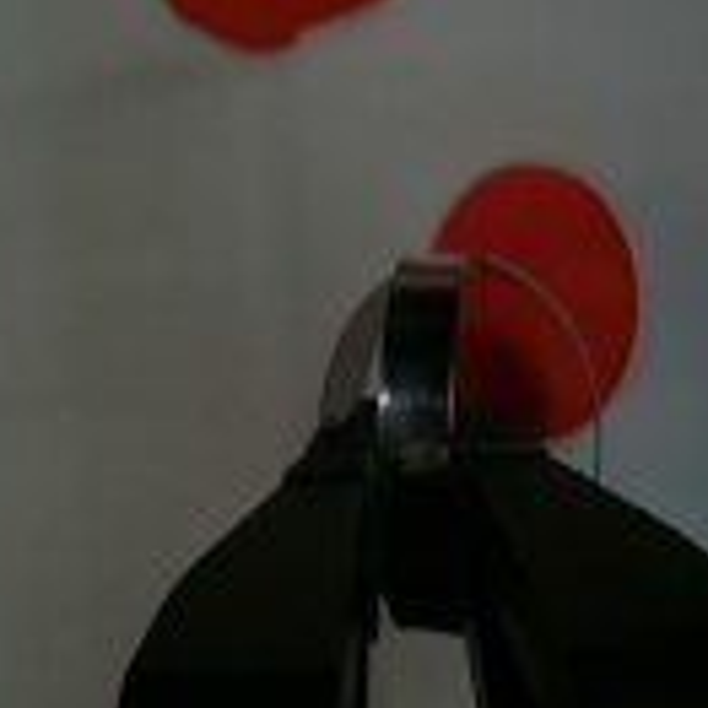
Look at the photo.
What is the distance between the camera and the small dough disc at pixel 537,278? 8.6 inches
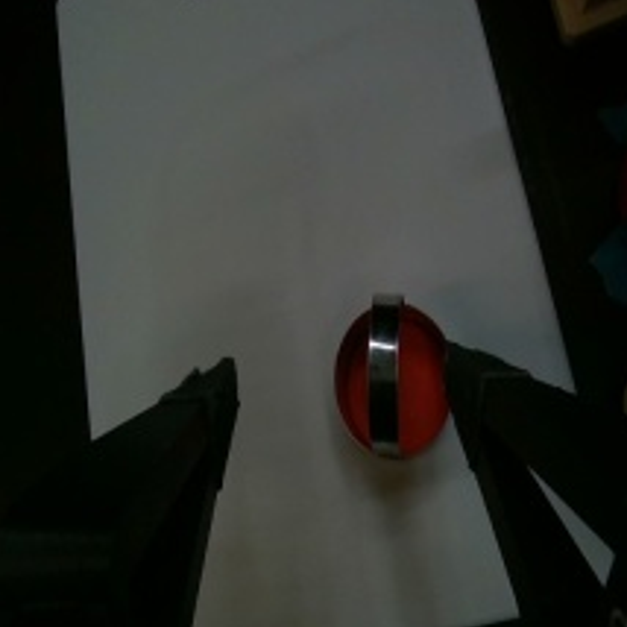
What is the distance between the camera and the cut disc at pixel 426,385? 8.7 inches
